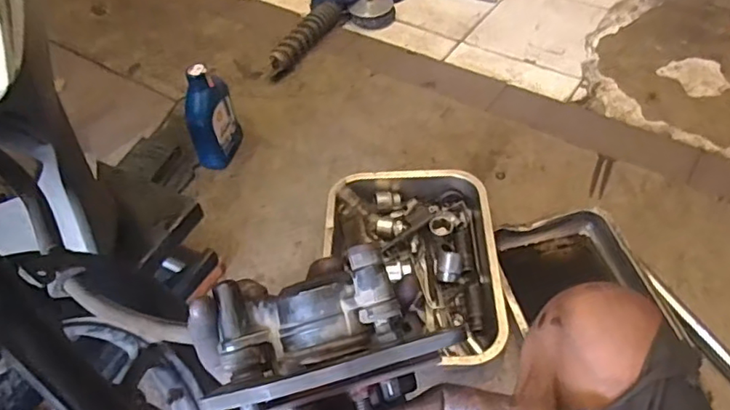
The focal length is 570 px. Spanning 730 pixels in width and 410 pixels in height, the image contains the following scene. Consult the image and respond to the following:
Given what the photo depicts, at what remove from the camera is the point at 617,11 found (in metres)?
1.534

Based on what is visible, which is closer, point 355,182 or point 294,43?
point 355,182

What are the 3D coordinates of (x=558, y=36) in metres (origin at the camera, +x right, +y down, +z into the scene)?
(0.503, -0.437, 1.477)

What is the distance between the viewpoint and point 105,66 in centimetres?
145.5

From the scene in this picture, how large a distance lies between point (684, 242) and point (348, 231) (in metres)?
0.575

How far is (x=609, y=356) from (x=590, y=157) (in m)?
0.765

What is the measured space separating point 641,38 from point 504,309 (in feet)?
3.057

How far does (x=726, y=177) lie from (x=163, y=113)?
3.917ft

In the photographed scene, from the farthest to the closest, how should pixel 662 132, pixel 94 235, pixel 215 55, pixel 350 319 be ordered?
pixel 215 55 → pixel 662 132 → pixel 94 235 → pixel 350 319

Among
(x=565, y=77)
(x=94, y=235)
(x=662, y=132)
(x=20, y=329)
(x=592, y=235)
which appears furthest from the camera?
(x=565, y=77)

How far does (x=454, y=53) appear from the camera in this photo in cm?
143.2

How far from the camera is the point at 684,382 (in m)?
0.427

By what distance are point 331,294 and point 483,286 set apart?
69.4 cm

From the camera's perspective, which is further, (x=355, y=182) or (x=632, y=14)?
(x=632, y=14)

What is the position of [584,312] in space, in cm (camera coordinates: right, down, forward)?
(17.6, 8.6, 45.5)

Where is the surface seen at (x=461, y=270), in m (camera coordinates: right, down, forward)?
(0.158, 0.108, 0.933)

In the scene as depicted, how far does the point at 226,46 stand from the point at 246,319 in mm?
1368

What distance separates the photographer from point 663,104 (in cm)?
123.1

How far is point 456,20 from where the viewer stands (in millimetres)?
1547

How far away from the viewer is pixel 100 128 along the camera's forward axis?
1289mm

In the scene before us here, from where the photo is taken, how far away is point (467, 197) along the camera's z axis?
1.016 meters

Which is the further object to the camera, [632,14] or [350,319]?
[632,14]

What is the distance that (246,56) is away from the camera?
1475mm
